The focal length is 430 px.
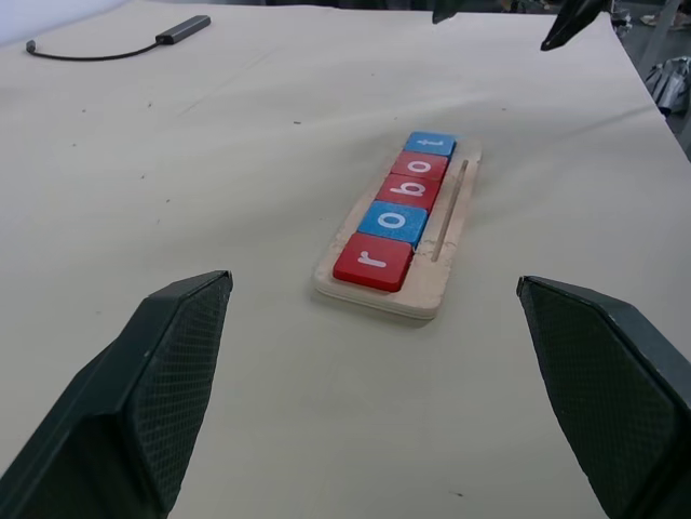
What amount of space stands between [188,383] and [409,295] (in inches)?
4.62

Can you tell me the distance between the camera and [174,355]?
0.224 feet

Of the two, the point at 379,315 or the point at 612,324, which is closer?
the point at 612,324

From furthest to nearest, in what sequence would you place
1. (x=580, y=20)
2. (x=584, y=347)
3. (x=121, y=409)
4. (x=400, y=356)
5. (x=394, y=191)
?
(x=580, y=20) > (x=394, y=191) > (x=400, y=356) > (x=584, y=347) > (x=121, y=409)

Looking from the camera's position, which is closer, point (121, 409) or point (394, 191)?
point (121, 409)

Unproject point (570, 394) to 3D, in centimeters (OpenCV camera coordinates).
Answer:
(4.2, 2.5, 7.9)

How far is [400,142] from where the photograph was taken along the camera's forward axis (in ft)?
0.999

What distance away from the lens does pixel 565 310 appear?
0.270ft

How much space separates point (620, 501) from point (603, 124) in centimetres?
32.8

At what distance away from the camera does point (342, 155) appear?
292 mm

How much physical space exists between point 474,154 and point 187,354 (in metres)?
0.251

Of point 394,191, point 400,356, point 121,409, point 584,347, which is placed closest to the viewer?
point 121,409

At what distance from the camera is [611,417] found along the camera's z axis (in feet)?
0.221

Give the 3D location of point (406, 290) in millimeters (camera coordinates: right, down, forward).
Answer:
(26, 12, 180)

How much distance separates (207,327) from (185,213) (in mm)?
176

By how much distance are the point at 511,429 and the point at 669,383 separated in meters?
0.065

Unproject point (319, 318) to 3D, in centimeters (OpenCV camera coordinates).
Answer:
(-1.1, 2.4, 18.0)

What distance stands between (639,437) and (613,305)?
2.2cm

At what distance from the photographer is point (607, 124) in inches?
12.54

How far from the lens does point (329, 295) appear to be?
0.187 metres

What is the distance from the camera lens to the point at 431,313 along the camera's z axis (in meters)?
0.172

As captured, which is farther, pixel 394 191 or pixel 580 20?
pixel 580 20

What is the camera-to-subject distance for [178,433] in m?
0.070
